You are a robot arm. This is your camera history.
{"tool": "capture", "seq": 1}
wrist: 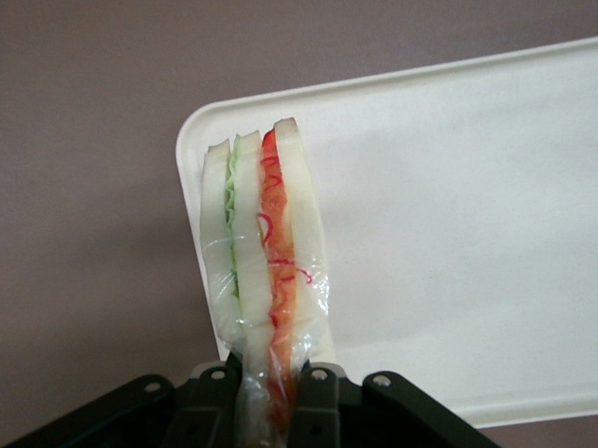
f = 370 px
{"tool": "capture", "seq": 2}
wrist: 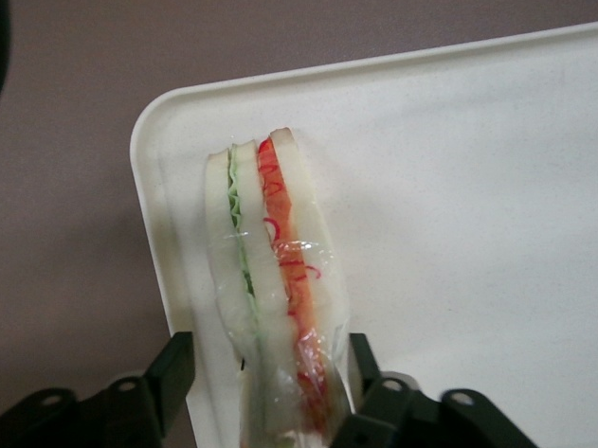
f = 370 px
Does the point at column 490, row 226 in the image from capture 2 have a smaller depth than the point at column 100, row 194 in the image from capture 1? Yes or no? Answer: Yes
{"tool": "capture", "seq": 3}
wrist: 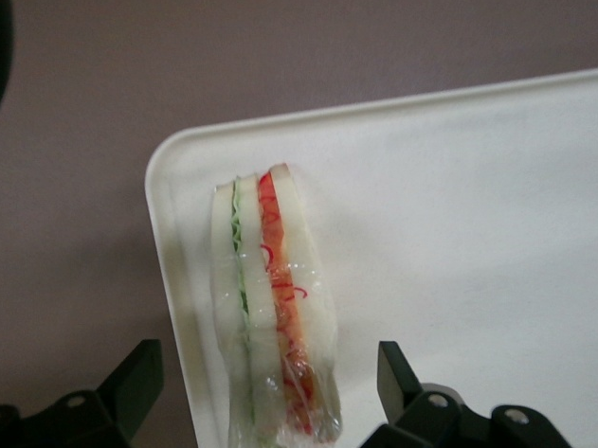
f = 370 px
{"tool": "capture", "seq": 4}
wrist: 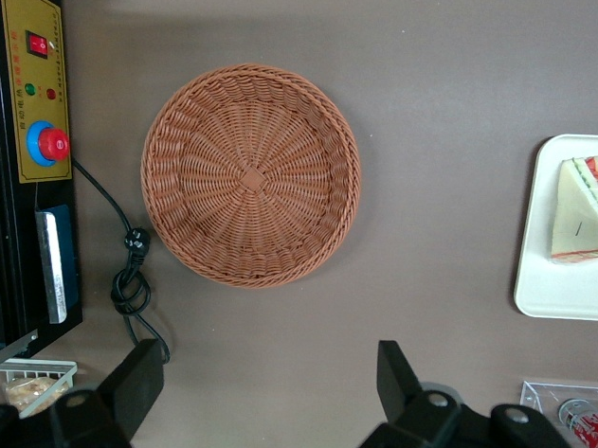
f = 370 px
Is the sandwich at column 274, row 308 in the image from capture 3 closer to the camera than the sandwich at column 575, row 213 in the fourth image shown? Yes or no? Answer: Yes
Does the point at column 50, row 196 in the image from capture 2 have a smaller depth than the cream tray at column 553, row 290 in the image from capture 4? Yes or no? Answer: Yes
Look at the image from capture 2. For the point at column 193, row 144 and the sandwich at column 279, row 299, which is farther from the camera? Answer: point at column 193, row 144
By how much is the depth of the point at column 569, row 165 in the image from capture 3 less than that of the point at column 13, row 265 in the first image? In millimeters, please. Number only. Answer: 50
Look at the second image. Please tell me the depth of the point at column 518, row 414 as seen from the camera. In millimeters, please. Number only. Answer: 230
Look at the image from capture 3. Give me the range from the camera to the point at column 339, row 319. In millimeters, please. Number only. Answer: 239
